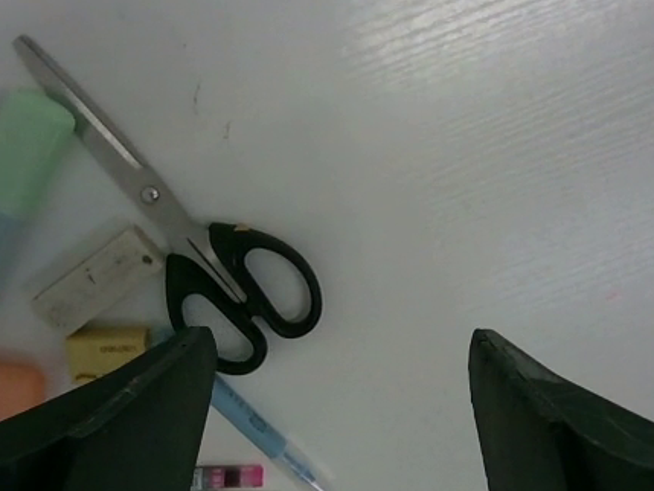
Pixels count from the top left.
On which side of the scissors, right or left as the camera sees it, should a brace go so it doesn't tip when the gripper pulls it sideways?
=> right
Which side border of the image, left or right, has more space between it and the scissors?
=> right
